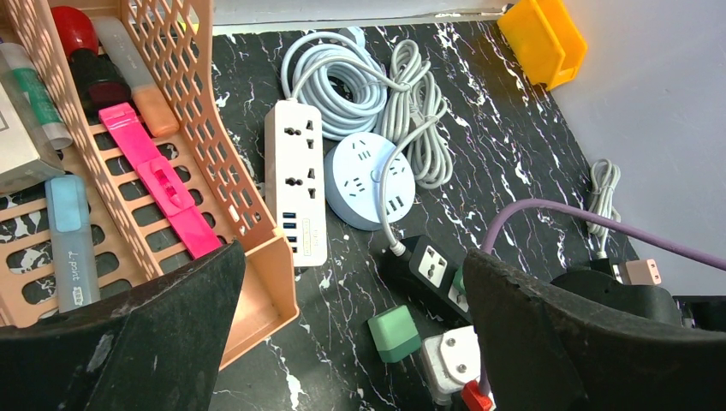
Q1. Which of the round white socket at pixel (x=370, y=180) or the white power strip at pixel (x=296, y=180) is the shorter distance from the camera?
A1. the white power strip

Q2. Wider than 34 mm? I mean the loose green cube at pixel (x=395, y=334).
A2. yes

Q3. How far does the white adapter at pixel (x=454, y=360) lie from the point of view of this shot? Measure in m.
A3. roughly 0.253 m

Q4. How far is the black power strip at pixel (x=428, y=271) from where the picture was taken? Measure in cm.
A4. roughly 38.6 cm

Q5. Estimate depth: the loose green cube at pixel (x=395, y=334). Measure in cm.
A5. roughly 36.4 cm

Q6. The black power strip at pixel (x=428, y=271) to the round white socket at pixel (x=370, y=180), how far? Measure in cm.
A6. roughly 11.4 cm

